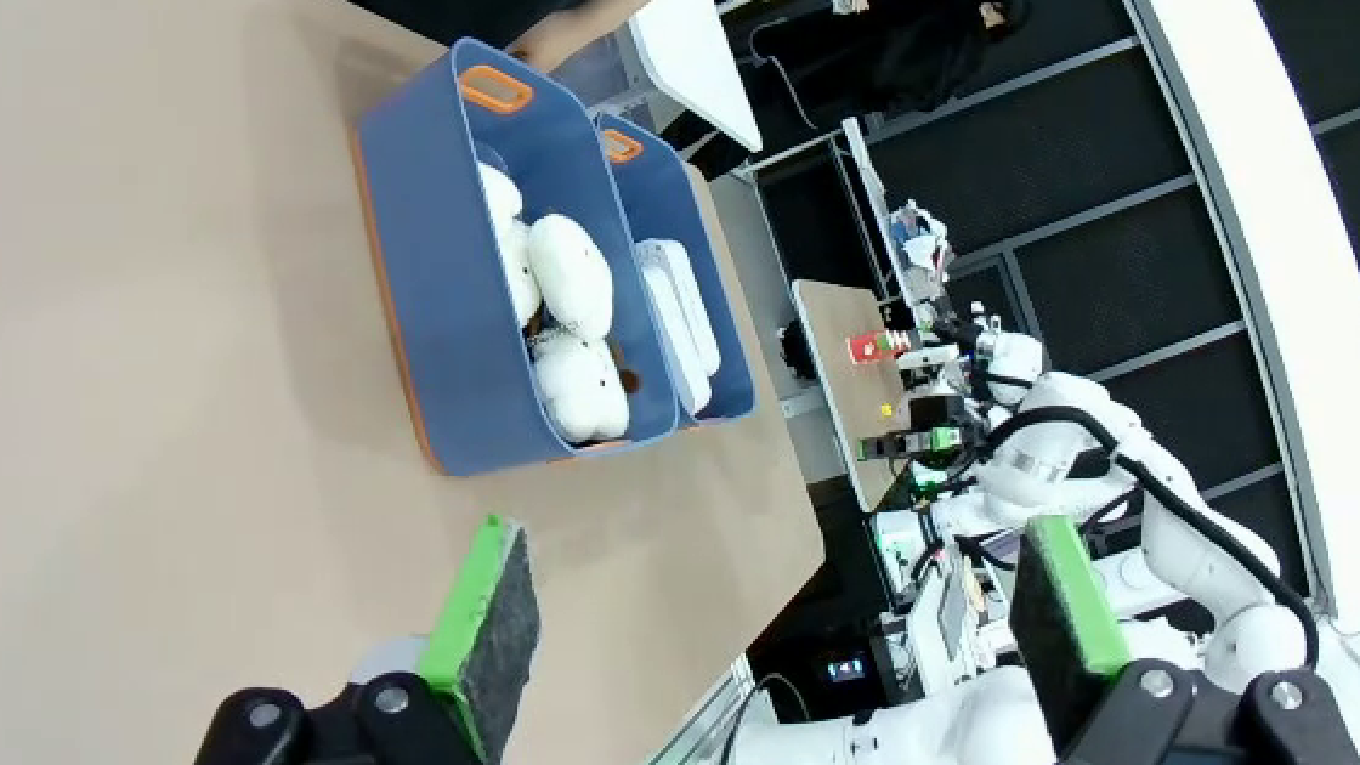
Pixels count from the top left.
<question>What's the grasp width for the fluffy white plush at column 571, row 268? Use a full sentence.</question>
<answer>From the image, the width of the fluffy white plush at column 571, row 268 is estimated at 0.048 m.</answer>
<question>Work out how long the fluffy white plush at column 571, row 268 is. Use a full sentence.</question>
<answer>The length of the fluffy white plush at column 571, row 268 is about 0.097 m.</answer>
